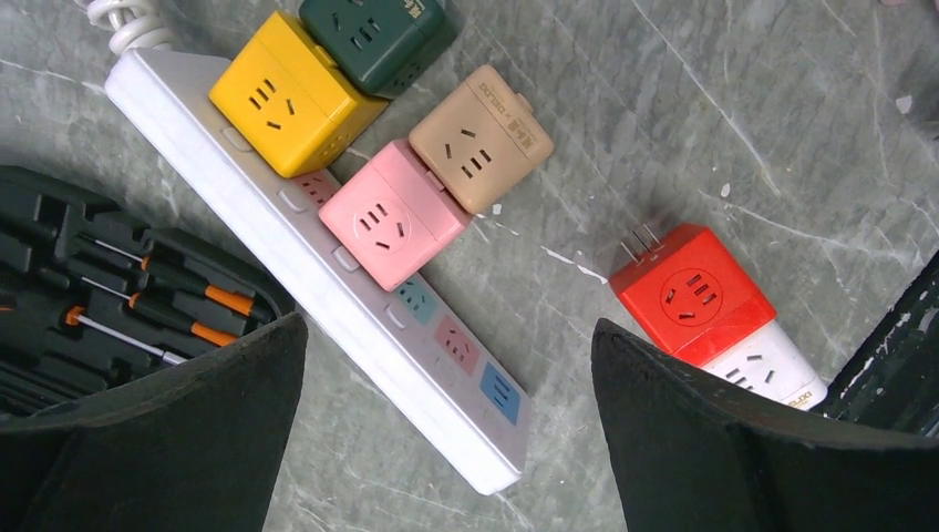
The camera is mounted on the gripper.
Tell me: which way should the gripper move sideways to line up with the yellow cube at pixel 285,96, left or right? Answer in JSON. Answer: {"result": "left"}
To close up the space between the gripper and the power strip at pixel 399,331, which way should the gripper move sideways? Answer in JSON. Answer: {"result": "left"}
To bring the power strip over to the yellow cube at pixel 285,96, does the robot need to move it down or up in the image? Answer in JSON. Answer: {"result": "up"}
